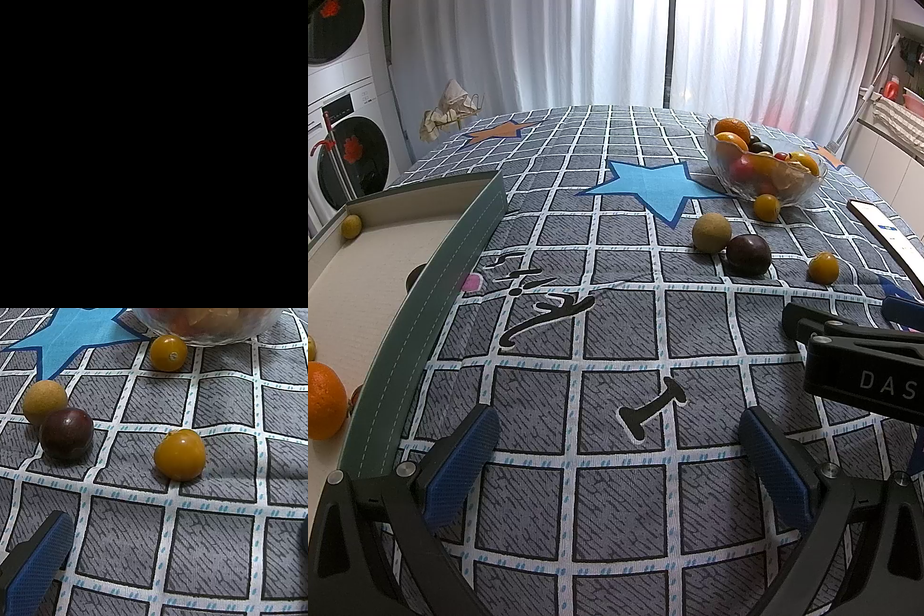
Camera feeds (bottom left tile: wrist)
the yellow fruit at (180, 453) width across (millimetres): 22
distance from camera to the yellow fruit at (180, 453) (millimetres): 112
